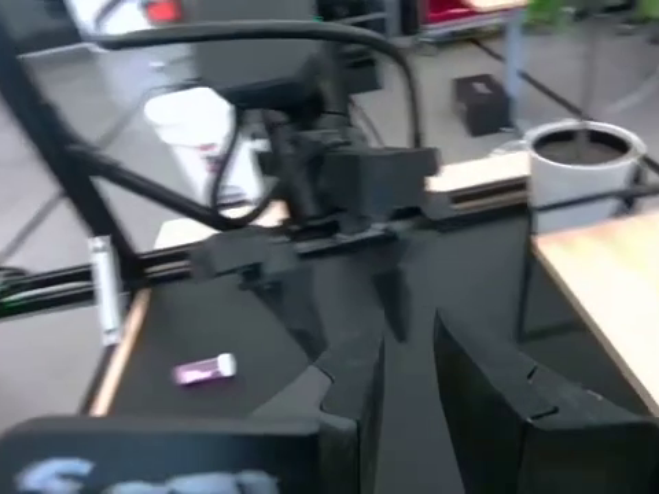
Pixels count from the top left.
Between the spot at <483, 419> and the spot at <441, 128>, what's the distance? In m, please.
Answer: approximately 2.99 metres
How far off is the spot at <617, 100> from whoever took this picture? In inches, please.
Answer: approximately 107 inches
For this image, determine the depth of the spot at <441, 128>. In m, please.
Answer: approximately 2.86 metres
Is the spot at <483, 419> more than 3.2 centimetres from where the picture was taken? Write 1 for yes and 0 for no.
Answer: 1
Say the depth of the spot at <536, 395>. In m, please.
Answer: approximately 0.06 metres
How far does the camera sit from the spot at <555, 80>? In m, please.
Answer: approximately 3.16 metres
